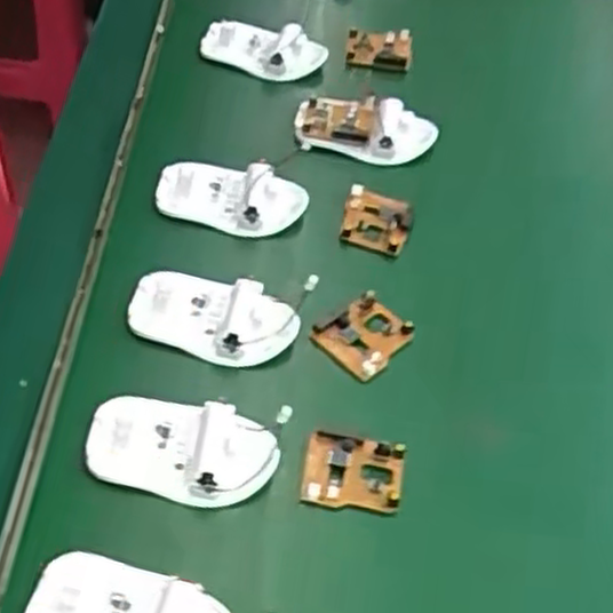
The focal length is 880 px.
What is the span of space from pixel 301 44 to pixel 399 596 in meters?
0.42

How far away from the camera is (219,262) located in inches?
23.04

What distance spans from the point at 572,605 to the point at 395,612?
121mm

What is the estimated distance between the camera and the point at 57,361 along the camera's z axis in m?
0.50

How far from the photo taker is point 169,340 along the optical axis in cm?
51.8

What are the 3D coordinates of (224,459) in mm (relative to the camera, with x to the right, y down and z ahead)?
(-43, 78, 446)

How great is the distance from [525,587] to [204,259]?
0.30 metres

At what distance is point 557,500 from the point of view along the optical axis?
1.851 feet

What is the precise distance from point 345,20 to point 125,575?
0.60m

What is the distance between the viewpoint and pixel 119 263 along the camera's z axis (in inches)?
23.12

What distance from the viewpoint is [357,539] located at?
635 millimetres

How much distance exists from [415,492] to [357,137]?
25.6 centimetres

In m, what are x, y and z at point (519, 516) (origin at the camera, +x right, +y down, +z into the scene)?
(0.130, 0.132, 0.577)

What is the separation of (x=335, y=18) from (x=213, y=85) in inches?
6.72

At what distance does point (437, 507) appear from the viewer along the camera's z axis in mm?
594

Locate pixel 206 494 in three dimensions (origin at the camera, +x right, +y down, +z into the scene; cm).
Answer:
(-5.2, 9.6, 44.6)

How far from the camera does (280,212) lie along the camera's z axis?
60.7 cm

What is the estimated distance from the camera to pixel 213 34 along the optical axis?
2.403 feet
